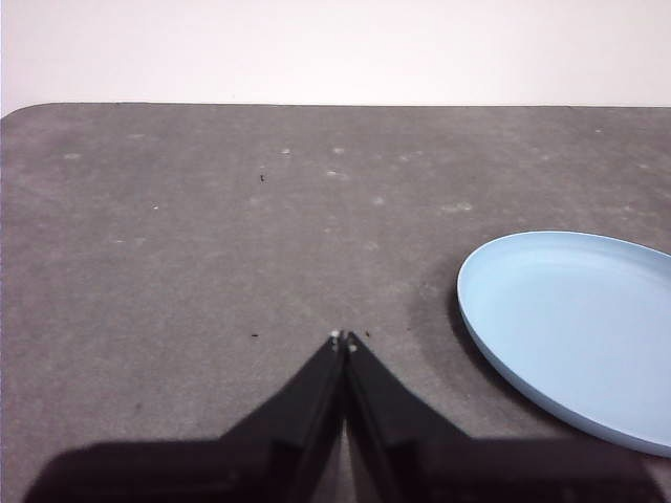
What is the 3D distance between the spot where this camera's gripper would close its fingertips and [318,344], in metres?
0.177

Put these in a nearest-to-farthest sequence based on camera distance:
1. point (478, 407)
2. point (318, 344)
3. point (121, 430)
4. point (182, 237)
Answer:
point (121, 430)
point (478, 407)
point (318, 344)
point (182, 237)

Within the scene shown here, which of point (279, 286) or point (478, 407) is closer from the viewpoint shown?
point (478, 407)

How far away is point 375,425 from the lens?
0.270 feet

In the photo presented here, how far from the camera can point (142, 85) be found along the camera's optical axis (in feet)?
2.387

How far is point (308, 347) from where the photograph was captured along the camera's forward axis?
304 mm

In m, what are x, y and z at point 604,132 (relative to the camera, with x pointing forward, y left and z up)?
(0.707, -0.385, 0.178)

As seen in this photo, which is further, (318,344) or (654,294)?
(654,294)

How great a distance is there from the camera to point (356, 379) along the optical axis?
0.330 ft

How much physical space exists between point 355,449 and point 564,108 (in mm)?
850

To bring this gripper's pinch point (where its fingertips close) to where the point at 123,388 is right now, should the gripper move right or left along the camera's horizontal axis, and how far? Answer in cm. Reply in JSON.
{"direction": "left", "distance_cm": 12.4}

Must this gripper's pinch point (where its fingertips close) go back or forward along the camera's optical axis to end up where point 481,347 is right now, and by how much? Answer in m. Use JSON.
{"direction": "forward", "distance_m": 0.151}

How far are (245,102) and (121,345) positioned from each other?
551 mm

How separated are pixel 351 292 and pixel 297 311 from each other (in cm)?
4.5

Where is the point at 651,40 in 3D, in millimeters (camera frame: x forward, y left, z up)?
(791, -512, 354)

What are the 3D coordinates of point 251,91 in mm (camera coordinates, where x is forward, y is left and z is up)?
(754, 147, 255)

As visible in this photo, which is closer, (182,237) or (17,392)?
(17,392)

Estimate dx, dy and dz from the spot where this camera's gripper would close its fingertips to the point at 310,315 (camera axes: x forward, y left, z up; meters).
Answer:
(0.196, 0.023, -0.017)

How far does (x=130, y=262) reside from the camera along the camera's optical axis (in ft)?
1.218

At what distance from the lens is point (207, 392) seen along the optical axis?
26.9 centimetres

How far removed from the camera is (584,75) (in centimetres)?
81.3

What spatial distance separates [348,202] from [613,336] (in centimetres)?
26.0

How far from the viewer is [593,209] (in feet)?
1.623

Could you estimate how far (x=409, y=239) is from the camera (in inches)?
16.69

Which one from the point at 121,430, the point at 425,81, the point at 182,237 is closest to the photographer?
the point at 121,430

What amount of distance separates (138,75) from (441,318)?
62.2cm

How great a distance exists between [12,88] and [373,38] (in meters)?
0.545
